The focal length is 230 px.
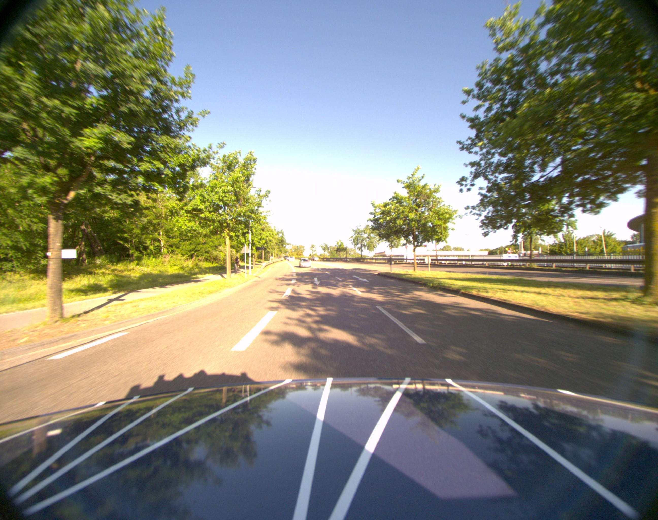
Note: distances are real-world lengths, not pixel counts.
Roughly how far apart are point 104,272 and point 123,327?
14.9 meters

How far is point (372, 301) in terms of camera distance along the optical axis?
8.64 meters

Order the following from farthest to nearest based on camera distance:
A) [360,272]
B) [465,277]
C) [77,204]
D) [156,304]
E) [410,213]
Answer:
1. [360,272]
2. [410,213]
3. [465,277]
4. [156,304]
5. [77,204]

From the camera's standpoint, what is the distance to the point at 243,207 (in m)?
15.7

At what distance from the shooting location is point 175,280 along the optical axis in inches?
654

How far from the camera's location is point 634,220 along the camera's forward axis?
948 inches

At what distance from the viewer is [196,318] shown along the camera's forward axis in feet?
24.0

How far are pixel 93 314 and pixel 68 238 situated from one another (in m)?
28.3

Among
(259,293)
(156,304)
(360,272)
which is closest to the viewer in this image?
(156,304)

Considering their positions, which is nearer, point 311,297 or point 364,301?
point 364,301

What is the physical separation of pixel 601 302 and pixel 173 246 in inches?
1363

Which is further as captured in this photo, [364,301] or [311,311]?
[364,301]

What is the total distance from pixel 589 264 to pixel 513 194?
1534 cm

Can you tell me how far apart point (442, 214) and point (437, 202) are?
0.91 m

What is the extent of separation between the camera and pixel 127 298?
10.2 m

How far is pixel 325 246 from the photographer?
7796cm

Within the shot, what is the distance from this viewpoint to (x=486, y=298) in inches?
287

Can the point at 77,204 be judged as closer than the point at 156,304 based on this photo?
Yes

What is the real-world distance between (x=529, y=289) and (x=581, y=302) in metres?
2.62

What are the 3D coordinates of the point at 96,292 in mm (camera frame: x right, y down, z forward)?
(-11676, 1479, 11526)

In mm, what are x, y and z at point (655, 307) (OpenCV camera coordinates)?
(7384, 1013, 5249)

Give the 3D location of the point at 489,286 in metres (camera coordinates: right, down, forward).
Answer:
(6.89, 1.02, 10.01)

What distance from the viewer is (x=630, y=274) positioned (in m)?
12.4
